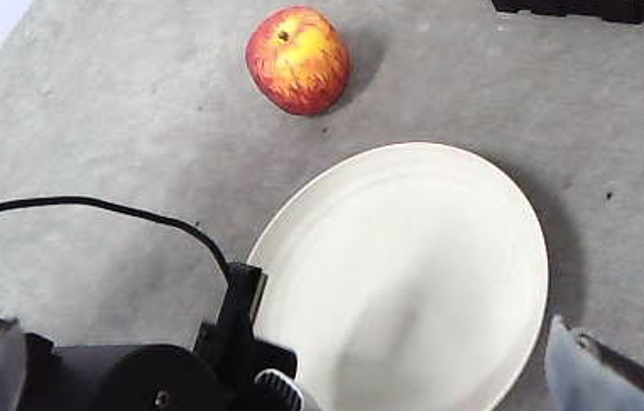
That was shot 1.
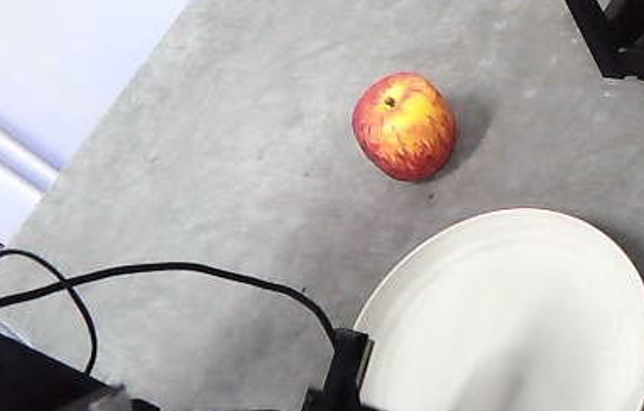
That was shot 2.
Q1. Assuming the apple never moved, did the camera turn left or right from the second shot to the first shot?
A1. Right

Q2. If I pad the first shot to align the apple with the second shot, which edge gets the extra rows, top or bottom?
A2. Top

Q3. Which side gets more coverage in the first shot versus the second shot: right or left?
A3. Right

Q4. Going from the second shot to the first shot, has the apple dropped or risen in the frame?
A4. Risen

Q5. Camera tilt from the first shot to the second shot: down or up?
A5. Up

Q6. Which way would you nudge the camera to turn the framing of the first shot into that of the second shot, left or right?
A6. Left

